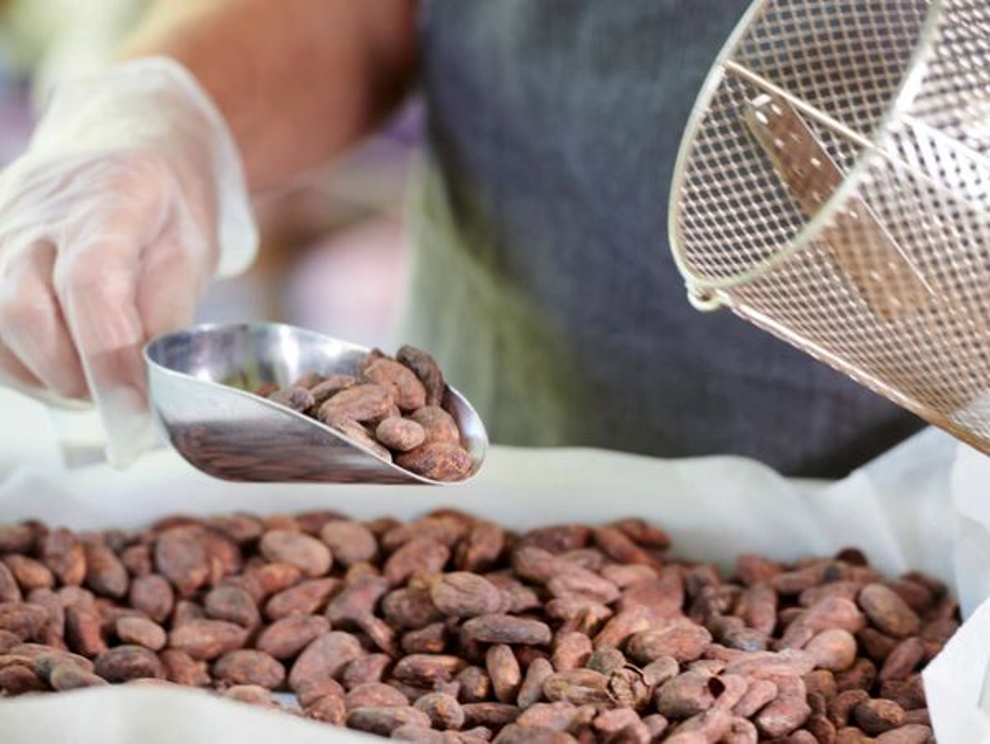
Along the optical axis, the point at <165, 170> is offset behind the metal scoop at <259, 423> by 14 centimetres.
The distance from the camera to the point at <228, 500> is 88 centimetres.
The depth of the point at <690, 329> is 99 centimetres.
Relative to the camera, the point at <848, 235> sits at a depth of 66 centimetres.
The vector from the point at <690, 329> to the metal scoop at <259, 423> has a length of 30 centimetres.
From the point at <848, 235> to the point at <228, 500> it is 33 centimetres.
